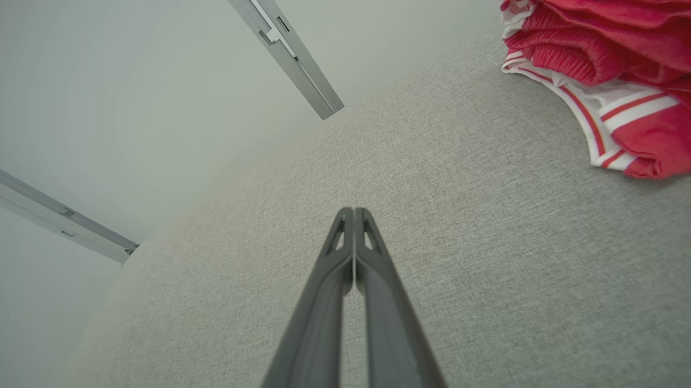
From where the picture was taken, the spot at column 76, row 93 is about 66.3cm away.
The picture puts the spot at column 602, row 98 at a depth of 16.3cm.
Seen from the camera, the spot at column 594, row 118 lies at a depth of 17.2cm.
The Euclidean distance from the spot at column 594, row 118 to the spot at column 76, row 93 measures 101.4cm.
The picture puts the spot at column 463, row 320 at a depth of 15.2cm.
